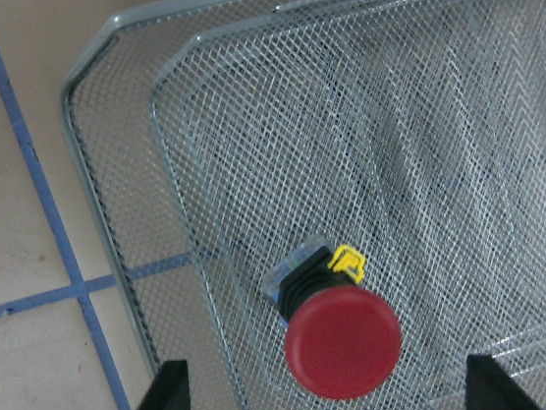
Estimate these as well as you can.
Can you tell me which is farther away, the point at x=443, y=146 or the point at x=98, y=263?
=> The point at x=98, y=263
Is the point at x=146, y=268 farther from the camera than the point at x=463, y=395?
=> Yep
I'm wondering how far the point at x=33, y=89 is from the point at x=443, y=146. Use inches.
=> 12 in
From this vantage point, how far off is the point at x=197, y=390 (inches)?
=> 15 in
